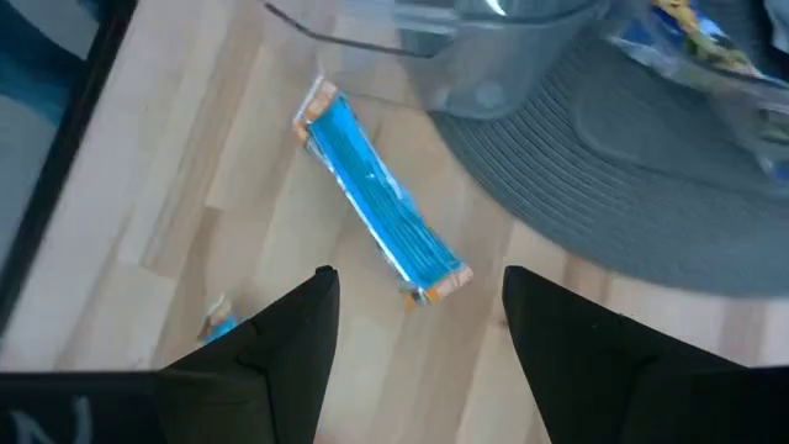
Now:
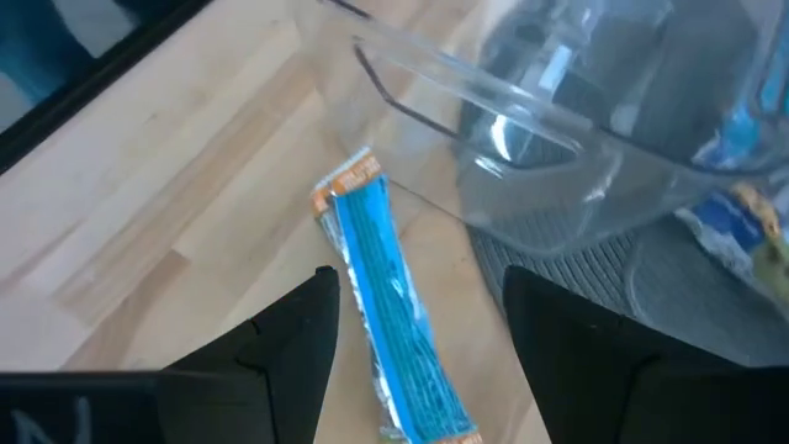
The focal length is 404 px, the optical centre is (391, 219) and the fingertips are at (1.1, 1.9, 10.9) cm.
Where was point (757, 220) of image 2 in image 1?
[674, 20]
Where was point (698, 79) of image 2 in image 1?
out of view
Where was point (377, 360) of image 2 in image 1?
[376, 238]
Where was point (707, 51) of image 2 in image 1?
out of view
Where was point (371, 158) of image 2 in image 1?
[326, 83]
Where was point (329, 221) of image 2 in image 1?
[312, 145]
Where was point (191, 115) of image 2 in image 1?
[175, 93]
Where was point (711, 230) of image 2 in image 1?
[641, 45]
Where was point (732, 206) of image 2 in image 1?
[653, 16]
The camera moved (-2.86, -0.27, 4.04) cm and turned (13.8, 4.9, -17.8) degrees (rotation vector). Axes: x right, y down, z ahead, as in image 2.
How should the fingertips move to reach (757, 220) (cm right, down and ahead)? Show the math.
Match in image 1: (674, 20)
Lens distortion: small
Without the rotation = (674, 20) rotated by (-13.8, -4.9, 17.8) degrees = (639, 214)
Parallax in x = 639 - 757 = -118 px
Pixels from centre = 639 - 391 = 248 px
Depth = (focal length * move right - pixels from centre * move ahead) / parallax = (404 * (-2.86) - 248 * 4.04) / (-118) = (-1155.44 - 1001.92) / (-118) = -2157.36 / (-118) = 18.3 cm
Right of the camera ≈ 16.8 cm
Down from the camera ≈ 0.0 cm
Offset = (right, down, depth) - fingertips = (16.8, 0.0, 18.3) - (1.1, 1.9, 10.9) = (15.7, -1.9, 7.4) cm
If I closed now, would that point be between the fingertips? no
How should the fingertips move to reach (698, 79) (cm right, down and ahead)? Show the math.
Match in image 1: out of view, so can't triangulate
Depth ≈ 24.4 cm
Right of the camera ≈ 18.8 cm
Down from the camera ≈ -8.6 cm
Offset = (right, down, depth) - fingertips = (18.8, -8.6, 24.4) - (1.1, 1.9, 10.9) = (17.7, -10.5, 13.5) cm
If I closed now, would that point be between the fingertips? no
